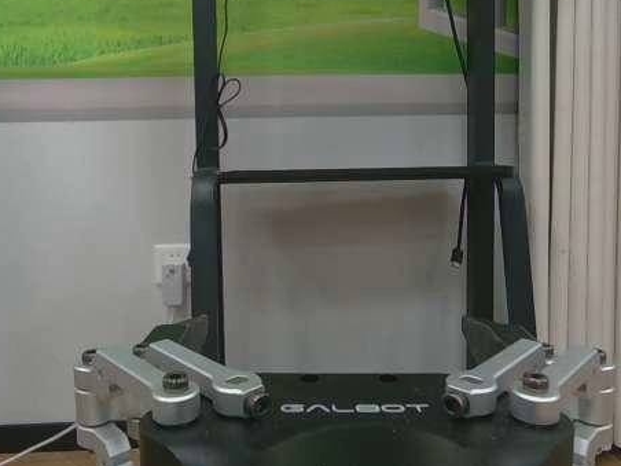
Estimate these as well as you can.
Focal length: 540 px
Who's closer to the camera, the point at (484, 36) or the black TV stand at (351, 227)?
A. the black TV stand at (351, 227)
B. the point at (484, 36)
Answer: B.
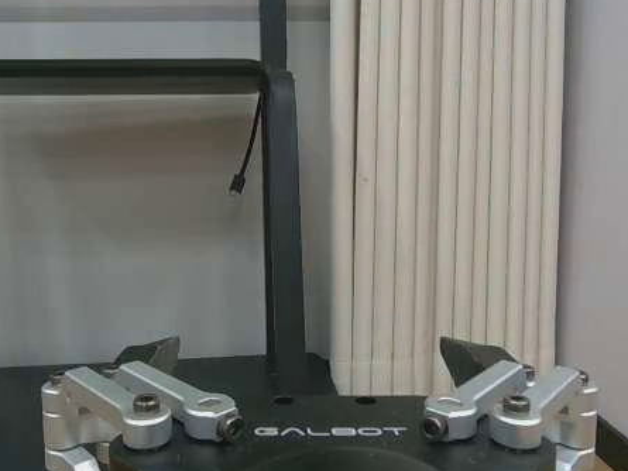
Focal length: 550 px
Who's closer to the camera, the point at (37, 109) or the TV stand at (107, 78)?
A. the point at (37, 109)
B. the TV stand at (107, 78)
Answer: B.
